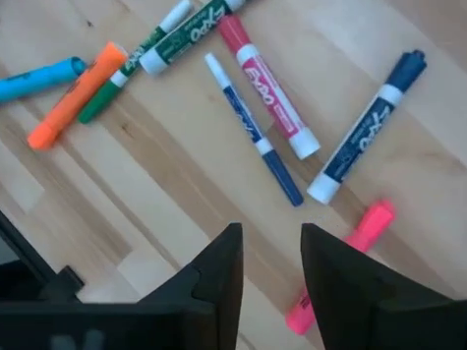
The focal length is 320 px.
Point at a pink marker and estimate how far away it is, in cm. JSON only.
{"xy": [293, 128], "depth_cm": 22.8}
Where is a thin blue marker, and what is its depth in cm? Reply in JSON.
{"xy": [273, 161], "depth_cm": 24.0}
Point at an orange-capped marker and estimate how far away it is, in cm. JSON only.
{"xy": [112, 57], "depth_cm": 25.6}
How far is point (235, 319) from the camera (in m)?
0.08
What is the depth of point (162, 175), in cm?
27.2
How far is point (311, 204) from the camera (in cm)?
24.6
